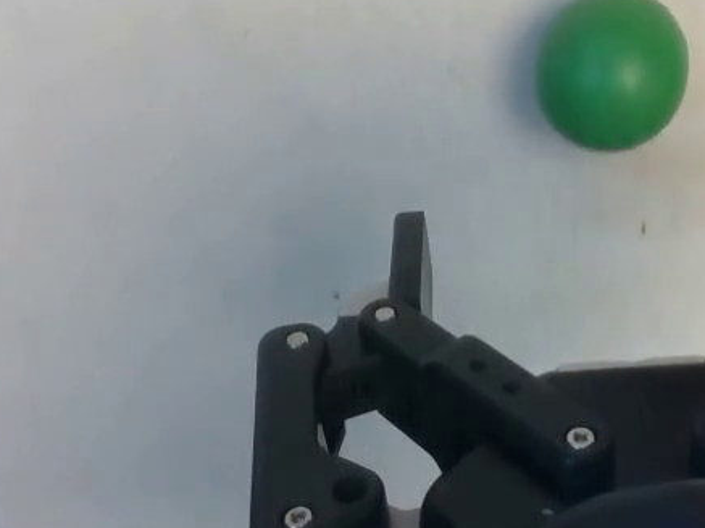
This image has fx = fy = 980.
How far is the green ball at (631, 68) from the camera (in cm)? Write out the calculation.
Physical size ~ 4.1 cm
Endpoints: (538, 68), (688, 68)
Apparent size = 688 - 538 = 150 px
Distance = focal length * physical size / apparent size = 980 * 4.1 / 150 = 26.8 cm
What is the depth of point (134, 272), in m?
0.358
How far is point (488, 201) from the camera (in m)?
0.335
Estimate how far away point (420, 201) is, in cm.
33.6
